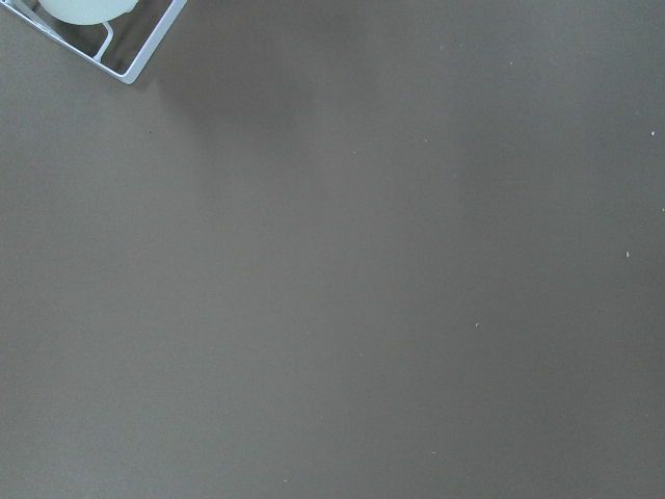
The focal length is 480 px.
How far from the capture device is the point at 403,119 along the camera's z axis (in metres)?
0.371

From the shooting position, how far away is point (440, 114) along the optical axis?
37.2cm

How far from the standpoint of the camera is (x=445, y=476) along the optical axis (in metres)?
0.362

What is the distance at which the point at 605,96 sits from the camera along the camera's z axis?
37.7 cm

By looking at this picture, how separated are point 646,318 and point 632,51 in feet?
0.690

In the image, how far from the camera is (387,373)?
0.363 meters

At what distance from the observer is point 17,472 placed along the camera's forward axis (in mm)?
350

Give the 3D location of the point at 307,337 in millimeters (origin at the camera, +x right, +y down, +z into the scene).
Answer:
(-19, 64, 362)

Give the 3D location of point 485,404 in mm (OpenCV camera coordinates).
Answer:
(115, 115, 365)

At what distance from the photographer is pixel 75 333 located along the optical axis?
35.5 cm

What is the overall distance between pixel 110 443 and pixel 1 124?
250mm

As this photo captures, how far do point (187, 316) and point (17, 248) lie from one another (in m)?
0.135

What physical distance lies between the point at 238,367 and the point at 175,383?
0.156ft

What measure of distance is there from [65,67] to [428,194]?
0.951 ft

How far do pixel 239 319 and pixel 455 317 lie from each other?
0.163 meters

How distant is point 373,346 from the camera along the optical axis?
36.3 centimetres

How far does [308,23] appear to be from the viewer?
371 millimetres

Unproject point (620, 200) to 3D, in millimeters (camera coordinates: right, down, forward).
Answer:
(224, -41, 375)
